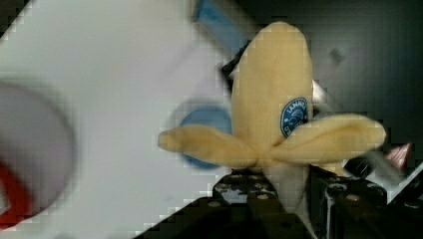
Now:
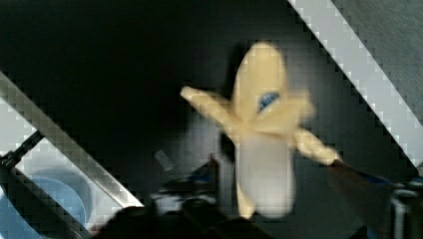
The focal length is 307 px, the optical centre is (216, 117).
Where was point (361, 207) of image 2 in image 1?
on the gripper
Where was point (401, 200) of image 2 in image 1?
on the gripper
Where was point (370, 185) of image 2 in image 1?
on the gripper
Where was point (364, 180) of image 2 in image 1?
on the gripper
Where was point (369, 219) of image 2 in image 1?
on the gripper
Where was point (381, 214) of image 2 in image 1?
on the gripper
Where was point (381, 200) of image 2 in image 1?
on the gripper
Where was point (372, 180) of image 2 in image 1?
on the gripper
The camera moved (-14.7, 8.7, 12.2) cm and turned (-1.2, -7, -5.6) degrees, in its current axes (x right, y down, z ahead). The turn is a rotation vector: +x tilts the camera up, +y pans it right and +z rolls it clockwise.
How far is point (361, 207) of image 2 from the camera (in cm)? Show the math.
Match in image 1: it moves with the camera, so can't triangulate
Depth ≈ 14.1 cm
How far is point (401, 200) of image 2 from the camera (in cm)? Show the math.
Match in image 1: it moves with the camera, so can't triangulate
Depth ≈ 11.6 cm
